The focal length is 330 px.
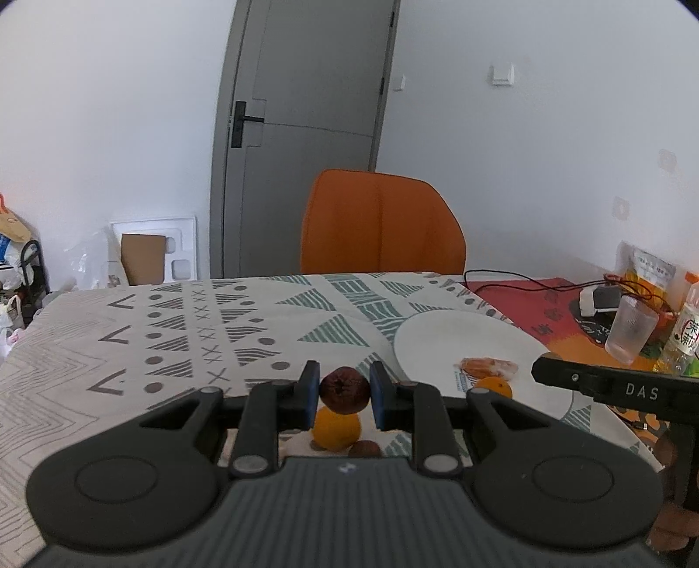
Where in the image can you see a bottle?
[686,331]

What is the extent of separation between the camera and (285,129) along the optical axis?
1440 mm

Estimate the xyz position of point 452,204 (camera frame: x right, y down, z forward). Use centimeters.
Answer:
(42.2, -35.1, 122.0)

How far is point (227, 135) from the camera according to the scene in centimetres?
133.7

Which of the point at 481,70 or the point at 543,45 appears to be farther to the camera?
the point at 481,70

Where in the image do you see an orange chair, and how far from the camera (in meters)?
[380,223], 0.829 meters

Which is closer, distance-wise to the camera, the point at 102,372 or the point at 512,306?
the point at 102,372

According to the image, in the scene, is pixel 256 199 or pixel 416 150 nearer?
pixel 416 150

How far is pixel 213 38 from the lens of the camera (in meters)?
1.081

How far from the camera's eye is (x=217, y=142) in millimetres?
1329

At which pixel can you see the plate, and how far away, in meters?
(459, 336), 0.373 meters

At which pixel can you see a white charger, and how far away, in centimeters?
(599, 301), 52.5 centimeters

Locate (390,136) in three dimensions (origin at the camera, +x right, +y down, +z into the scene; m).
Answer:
(0.226, -0.817, 1.559)

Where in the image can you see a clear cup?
[629,334]

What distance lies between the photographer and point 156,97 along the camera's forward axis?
111.0 cm

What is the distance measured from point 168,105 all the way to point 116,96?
28.6 centimetres

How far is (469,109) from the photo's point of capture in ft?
3.446

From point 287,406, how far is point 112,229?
166.2 cm

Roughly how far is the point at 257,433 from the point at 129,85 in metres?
1.693

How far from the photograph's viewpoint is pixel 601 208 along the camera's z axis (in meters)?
0.658

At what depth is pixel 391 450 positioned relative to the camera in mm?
235

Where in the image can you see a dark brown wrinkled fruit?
(343, 389)

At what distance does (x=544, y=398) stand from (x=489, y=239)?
893 millimetres
